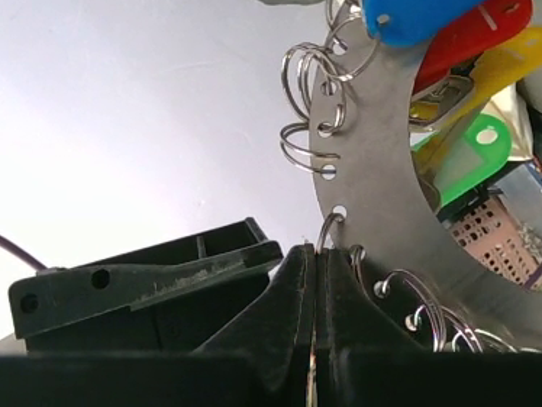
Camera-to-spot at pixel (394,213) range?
0.143m
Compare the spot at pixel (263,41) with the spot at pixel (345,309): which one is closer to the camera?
the spot at pixel (345,309)
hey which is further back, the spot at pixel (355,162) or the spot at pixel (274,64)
the spot at pixel (274,64)
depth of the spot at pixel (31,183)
0.833m
